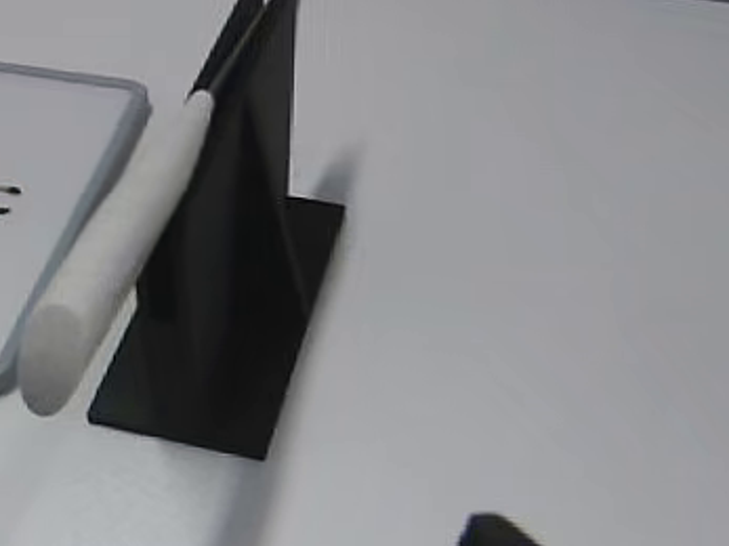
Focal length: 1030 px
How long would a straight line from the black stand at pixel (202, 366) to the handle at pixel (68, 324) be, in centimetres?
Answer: 14.2cm
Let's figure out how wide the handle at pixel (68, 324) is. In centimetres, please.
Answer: 1.9cm
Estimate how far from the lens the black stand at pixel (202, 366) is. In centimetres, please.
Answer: 40.6cm
